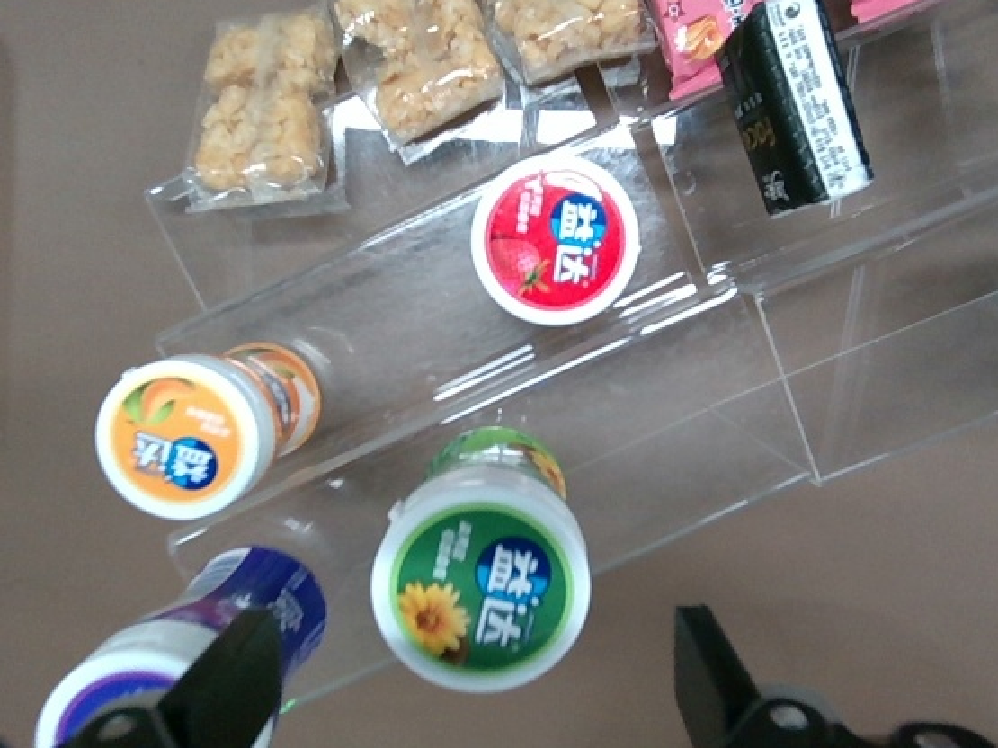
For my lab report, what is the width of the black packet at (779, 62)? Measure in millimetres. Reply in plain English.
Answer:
For the black packet at (779, 62), the width is 45 mm.
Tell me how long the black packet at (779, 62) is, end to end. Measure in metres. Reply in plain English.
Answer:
The physical length of the black packet at (779, 62) comes to roughly 0.073 m.
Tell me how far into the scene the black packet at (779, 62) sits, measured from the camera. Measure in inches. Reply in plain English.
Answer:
The estimated depth of the black packet at (779, 62) from the camera is 9.6 in.
